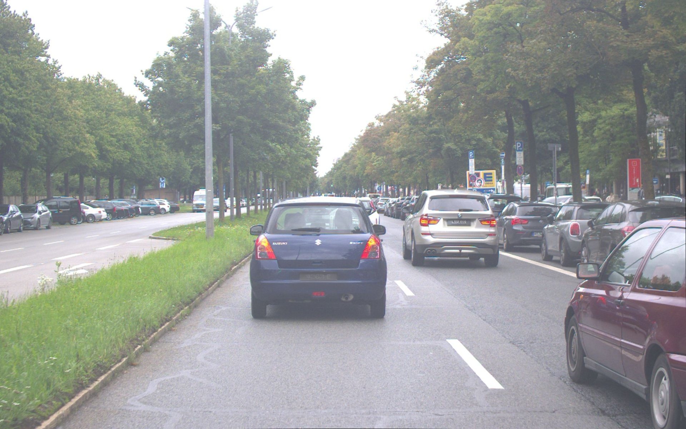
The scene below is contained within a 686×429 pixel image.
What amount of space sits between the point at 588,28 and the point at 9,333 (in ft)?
81.2

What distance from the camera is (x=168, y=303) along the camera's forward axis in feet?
45.0

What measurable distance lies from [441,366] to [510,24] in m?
27.7

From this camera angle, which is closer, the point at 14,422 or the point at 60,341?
the point at 14,422

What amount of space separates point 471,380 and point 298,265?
4251mm

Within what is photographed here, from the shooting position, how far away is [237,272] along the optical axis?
21.6m

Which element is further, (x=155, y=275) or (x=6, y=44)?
(x=6, y=44)

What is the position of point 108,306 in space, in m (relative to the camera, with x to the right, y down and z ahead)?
(-2.27, 0.94, 11.93)

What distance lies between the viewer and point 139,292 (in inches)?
529

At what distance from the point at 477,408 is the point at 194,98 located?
43.4m

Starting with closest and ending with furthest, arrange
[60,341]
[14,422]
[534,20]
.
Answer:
[14,422] → [60,341] → [534,20]

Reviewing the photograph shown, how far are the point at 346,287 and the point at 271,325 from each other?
102 centimetres

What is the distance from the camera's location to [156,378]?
33.4ft

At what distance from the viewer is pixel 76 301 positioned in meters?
12.4

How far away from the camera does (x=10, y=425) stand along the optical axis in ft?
22.5

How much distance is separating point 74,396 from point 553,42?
983 inches

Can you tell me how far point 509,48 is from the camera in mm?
37896

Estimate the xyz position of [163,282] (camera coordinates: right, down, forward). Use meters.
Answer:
(-2.13, 0.87, 14.73)

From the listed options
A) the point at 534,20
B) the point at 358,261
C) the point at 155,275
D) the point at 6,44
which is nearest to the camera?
the point at 358,261

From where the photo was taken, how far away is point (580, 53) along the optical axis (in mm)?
33998

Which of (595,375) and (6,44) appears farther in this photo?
(6,44)

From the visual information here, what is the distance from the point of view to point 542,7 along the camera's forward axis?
120ft

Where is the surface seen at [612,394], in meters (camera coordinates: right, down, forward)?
(2.06, 1.38, 9.27)
